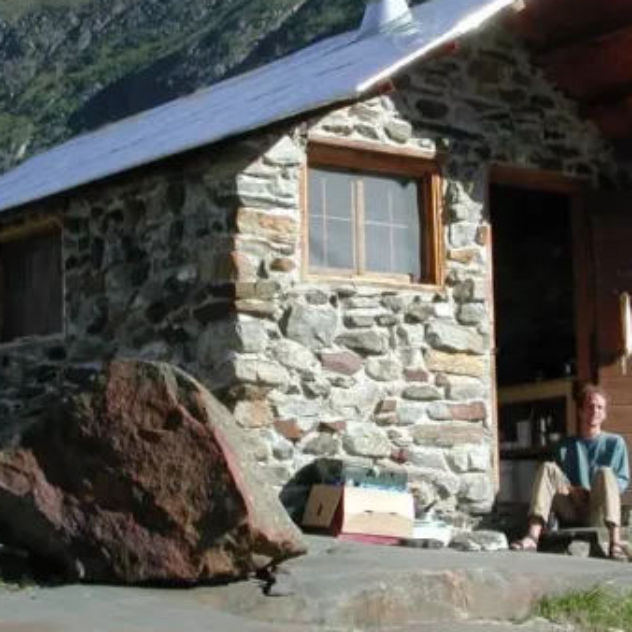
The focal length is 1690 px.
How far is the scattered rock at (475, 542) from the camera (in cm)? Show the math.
Edge pixels: (448, 544), (508, 544)
True size ~ 35.1 cm
Size in pixels = 508 - 448 = 60 px
Distance = focal length * true size / size in pixels = 1690 * 35.1 / 60 = 988.6 cm
